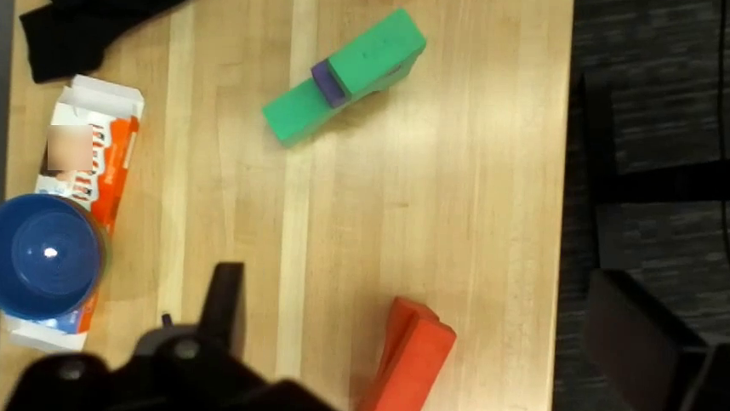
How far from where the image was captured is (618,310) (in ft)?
0.496

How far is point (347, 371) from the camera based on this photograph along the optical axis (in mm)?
663

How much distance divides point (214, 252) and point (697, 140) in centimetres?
148.7

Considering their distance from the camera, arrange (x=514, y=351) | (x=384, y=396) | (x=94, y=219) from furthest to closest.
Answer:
(x=514, y=351) > (x=94, y=219) > (x=384, y=396)

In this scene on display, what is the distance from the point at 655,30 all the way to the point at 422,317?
147.4 centimetres

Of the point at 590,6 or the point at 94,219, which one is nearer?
the point at 94,219

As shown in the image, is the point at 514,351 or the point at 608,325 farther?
the point at 514,351

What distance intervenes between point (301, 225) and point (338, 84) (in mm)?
187

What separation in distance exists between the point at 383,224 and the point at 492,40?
22.2 cm

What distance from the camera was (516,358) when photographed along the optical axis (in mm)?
663

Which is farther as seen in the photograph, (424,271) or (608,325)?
(424,271)

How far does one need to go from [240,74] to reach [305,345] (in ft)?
0.982

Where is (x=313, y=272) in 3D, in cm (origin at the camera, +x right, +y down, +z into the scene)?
(-5.6, 7.2, 66.4)

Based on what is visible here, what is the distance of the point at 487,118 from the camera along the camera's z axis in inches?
26.29

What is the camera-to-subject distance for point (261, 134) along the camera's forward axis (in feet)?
2.184

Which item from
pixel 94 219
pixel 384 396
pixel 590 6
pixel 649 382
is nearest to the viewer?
pixel 649 382

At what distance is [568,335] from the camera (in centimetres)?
167.7

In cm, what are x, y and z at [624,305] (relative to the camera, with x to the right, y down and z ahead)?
(5.9, 2.3, 14.9)

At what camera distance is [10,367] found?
66.6 centimetres

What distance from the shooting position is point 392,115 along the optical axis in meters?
0.667

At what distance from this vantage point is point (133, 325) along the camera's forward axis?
660 mm

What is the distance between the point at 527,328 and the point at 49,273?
1.630 feet

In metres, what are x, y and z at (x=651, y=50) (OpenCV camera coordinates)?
(0.744, -0.405, 1.729)
